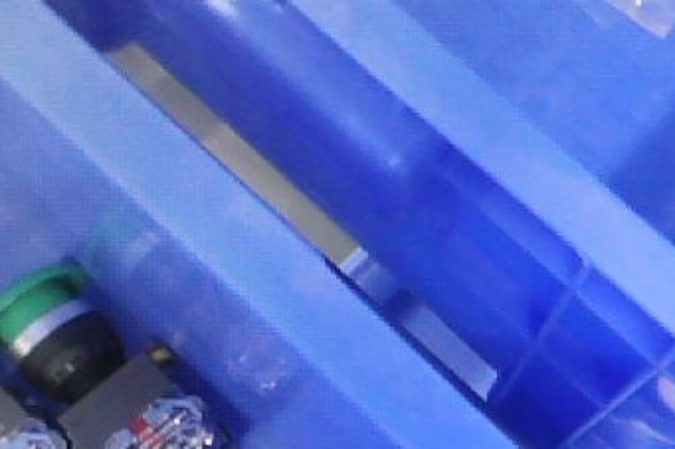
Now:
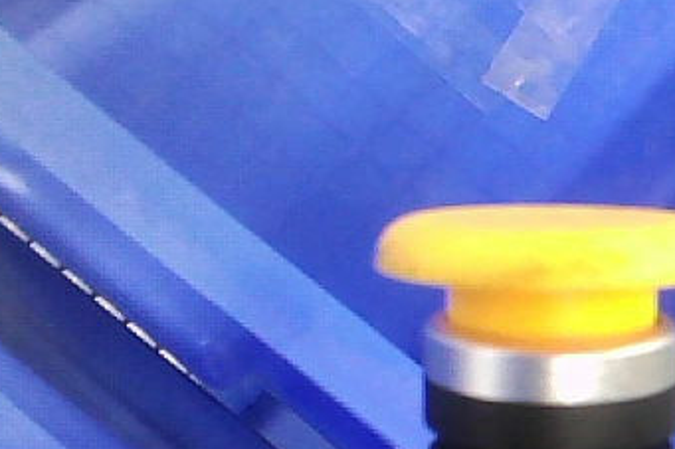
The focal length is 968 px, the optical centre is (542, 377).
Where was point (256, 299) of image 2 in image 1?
[450, 110]
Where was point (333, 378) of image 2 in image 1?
[520, 185]
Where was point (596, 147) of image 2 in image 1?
out of view
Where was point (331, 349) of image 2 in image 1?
[518, 159]
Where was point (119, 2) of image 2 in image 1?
out of view
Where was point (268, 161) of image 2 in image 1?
hidden
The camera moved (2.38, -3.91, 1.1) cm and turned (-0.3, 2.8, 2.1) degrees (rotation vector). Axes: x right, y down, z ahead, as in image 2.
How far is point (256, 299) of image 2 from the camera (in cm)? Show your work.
In image 1: (450, 110)
Lens distortion: small
Without the rotation = (450, 110) rotated by (0.3, -2.8, -2.1) degrees = (392, 107)
Parallax in y = 107 - 299 = -192 px
Pixels from centre = 107 - 377 = -270 px
Depth = (focal length · move down - pixels from centre · move ahead) / parallax = (968 · (-3.91) - (-270) · 1.1) / (-192) = (-3784.88 - (-297)) / (-192) = -3487.88 / (-192) = 18.2 cm
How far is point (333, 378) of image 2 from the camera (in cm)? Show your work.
In image 1: (520, 185)
Lens distortion: small
Without the rotation = (520, 185) rotated by (0.3, -2.8, -2.1) degrees = (465, 181)
Parallax in y = 181 - 378 = -197 px
Pixels from centre = 181 - 377 = -196 px
Depth = (focal length · move down - pixels from centre · move ahead) / parallax = (968 · (-3.91) - (-196) · 1.1) / (-197) = (-3784.88 - (-215.6)) / (-197) = -3569.28 / (-197) = 18.1 cm
